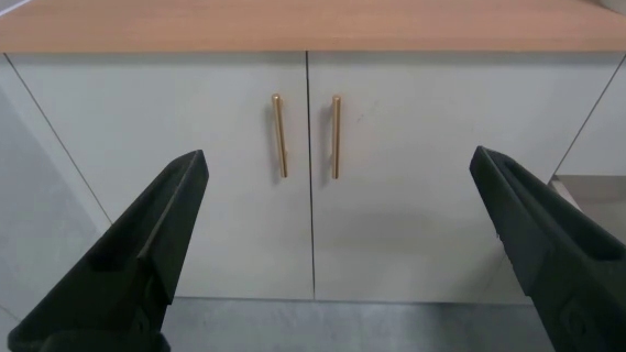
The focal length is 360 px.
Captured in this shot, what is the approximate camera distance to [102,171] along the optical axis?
25.92 inches

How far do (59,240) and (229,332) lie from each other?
0.47 metres

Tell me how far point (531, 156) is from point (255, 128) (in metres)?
0.45

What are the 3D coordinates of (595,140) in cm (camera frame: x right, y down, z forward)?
(43.2, -5.5, 54.0)

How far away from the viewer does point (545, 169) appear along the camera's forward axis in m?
0.59

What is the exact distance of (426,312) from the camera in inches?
37.87

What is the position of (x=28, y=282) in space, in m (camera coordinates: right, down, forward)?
(-0.483, 0.180, 0.606)

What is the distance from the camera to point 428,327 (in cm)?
94.0

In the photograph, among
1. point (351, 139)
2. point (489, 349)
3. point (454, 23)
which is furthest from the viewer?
point (489, 349)

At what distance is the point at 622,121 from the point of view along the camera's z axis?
512 mm

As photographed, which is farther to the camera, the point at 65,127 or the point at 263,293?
the point at 263,293

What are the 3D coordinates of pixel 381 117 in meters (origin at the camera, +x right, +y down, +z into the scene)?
(0.105, -0.091, 0.550)

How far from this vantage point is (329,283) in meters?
0.92

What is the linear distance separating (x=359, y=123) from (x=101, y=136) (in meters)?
0.43

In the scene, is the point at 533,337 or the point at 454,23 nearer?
the point at 454,23

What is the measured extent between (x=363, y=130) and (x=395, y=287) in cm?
50.7

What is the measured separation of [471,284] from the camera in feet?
2.80

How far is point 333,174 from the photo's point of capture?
616 millimetres

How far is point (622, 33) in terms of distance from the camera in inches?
16.29

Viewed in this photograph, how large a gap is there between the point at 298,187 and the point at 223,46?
30.2 cm

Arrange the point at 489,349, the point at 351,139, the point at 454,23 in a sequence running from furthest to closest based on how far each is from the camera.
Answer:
the point at 489,349 > the point at 351,139 > the point at 454,23

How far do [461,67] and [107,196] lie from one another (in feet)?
2.22

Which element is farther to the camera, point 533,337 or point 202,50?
point 533,337
